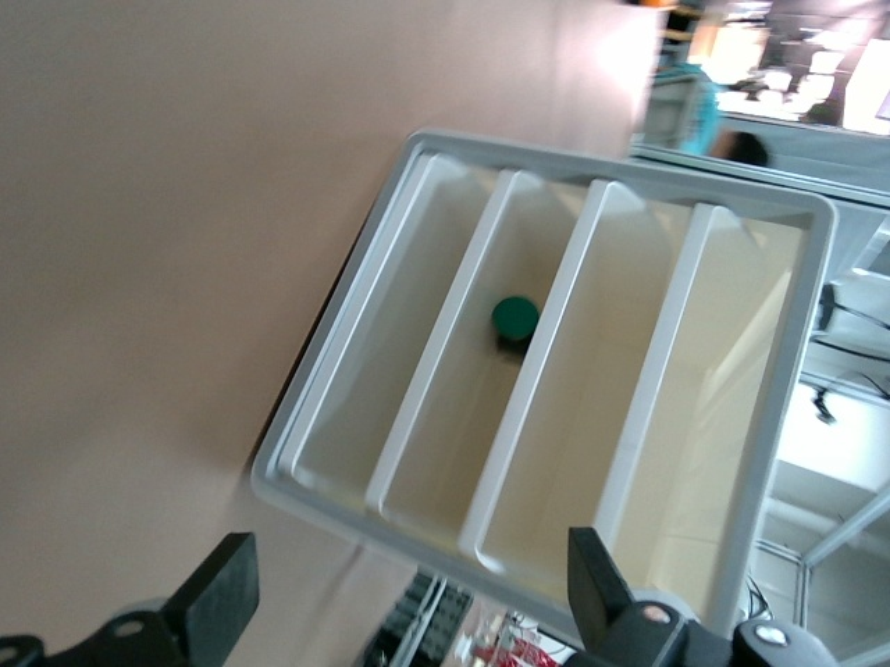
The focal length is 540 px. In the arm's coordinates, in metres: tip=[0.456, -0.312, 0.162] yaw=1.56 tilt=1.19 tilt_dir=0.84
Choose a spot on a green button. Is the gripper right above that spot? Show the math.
Green button: pixel (516, 318)
Where the gripper would land: (61, 365)
Gap right in the picture ≈ 0.260 m
Gap up in the picture ≈ -0.136 m (measured in the arm's xy plane; from this camera angle, the point appears above the landing spot)
Picture right, in the arm's axes = (cos(yaw), sin(yaw)) = (cos(1.56), sin(1.56)) = (0.011, 1.000)
Picture up, in the arm's axes = (-sin(yaw), cos(yaw)) = (-1.000, 0.011)
Move = gap right · picture right + gap up · picture up = 0.260 · (0.011, 1.000) + (-0.136) · (-1.000, 0.011) = (0.139, 0.259) m
New position = tip + move = (0.456, -0.312) + (0.139, 0.259) = (0.595, -0.053) m
Length of the move = √(0.139² + 0.259²) = 0.294 m
Lined up (within 0.02 m)? 0.294 ≥ 0.02, so no
